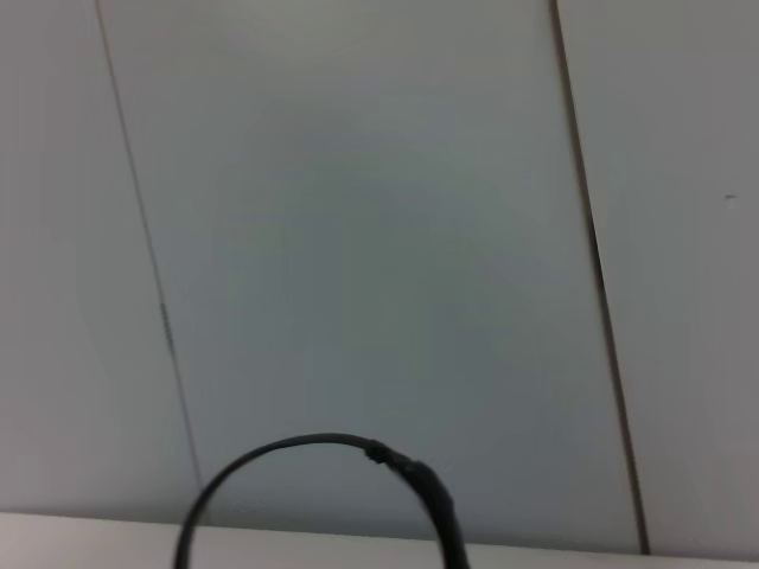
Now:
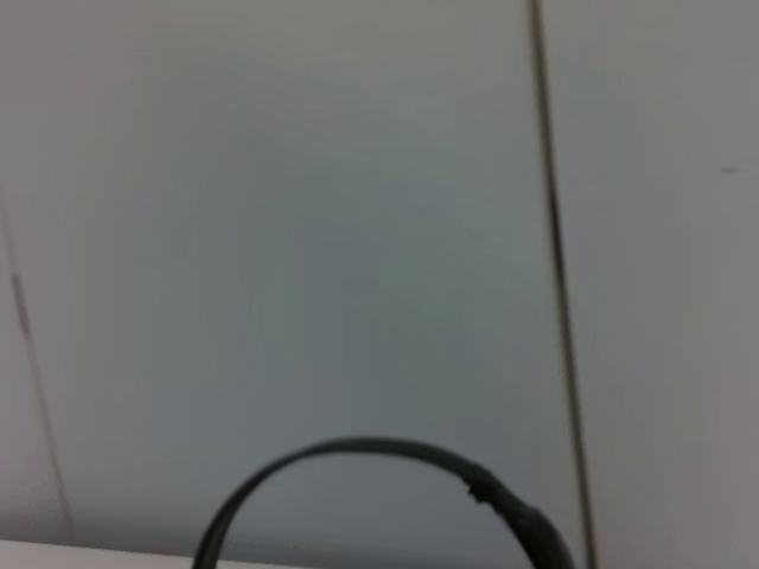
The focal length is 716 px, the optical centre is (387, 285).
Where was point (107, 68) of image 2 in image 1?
[234, 136]
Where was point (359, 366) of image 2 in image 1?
[440, 366]
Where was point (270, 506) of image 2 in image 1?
[371, 488]
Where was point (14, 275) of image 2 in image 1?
[162, 304]
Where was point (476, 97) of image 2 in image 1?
[524, 145]
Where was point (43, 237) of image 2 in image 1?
[185, 272]
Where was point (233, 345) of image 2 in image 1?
[336, 353]
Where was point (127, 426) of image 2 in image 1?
[253, 424]
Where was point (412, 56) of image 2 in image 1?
[472, 115]
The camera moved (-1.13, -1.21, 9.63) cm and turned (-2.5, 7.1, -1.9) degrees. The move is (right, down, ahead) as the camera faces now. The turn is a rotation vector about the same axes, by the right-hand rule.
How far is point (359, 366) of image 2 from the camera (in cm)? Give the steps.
In image 1: (440, 366)
Lens distortion: small
Corrected for the turn = (440, 366) rotated by (2.5, -7.1, 1.9) degrees = (349, 335)
Shift in y = 335 − 366 = -31 px
Pixels from centre = 335 − 285 = 50 px
Depth = (focal length × move down − pixels from centre × move ahead) / shift = (716 × (-1.21) − 50 × 9.63) / (-31) = (-866.36 − 481.5) / (-31) = -1347.86 / (-31) = 43.5 cm
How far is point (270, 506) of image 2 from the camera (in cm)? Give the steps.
In image 1: (371, 488)
Lens distortion: small
Corrected for the turn = (371, 488) rotated by (2.5, -7.1, 1.9) degrees = (276, 455)
Shift in y = 455 − 506 = -51 px
Pixels from centre = 455 − 285 = 170 px
Depth = (focal length × move down − pixels from centre × move ahead) / shift = (716 × (-1.21) − 170 × 9.63) / (-51) = (-866.36 − 1637.1) / (-51) = -2503.46 / (-51) = 49.1 cm
